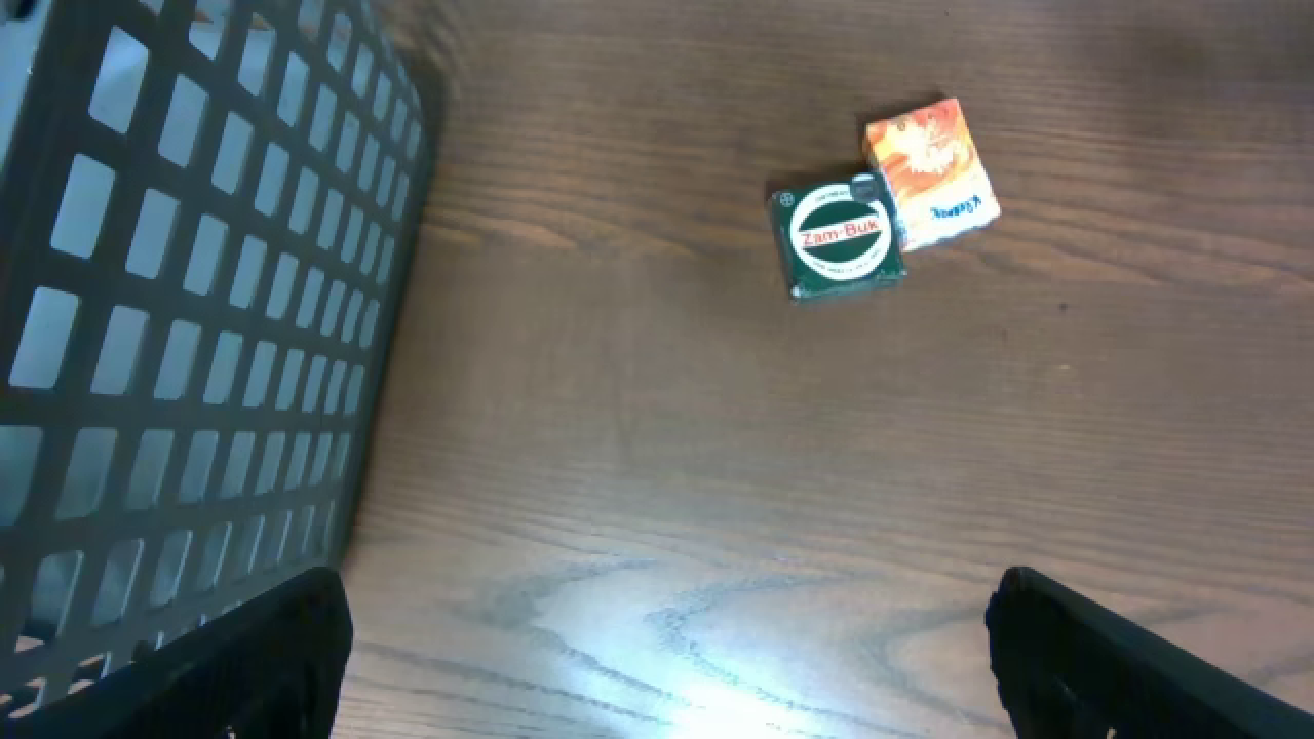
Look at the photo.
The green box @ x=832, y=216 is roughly 65 mm across.
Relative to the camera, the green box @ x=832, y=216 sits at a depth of 373 mm.
